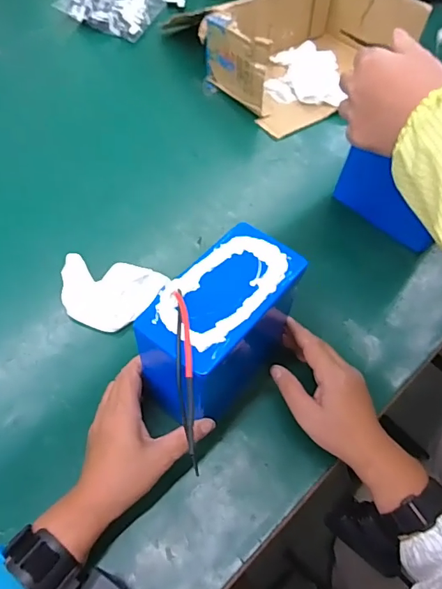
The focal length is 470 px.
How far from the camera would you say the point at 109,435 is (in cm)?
38.8

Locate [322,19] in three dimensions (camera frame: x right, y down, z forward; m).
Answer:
(0.172, -0.464, 0.837)

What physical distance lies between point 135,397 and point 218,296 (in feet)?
0.393

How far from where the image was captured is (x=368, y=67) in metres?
0.424

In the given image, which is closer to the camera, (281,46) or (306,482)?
(306,482)

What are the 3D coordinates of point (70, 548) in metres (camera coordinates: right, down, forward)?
(-0.115, 0.195, 0.343)

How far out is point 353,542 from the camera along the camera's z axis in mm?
415

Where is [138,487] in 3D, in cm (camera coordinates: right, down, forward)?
(-6.8, 15.9, 37.5)

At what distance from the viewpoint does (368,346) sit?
54.4 cm

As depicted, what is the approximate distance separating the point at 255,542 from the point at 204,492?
0.061 m

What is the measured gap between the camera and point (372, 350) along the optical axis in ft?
1.779

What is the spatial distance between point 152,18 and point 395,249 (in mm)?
609

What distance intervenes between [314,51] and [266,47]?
0.181 m

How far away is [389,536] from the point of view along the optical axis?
1.309 feet

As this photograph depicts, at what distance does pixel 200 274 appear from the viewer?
1.261 feet

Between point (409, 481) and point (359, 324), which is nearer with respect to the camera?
point (409, 481)

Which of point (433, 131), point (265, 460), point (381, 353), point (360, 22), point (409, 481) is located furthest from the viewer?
point (360, 22)

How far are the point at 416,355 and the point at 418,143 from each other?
0.818 ft

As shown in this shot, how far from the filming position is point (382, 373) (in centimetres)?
53.4

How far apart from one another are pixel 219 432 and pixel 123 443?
0.358 ft

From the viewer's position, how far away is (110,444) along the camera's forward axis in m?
0.383

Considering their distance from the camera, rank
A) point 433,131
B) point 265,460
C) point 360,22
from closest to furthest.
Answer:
1. point 433,131
2. point 265,460
3. point 360,22

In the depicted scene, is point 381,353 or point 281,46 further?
point 281,46
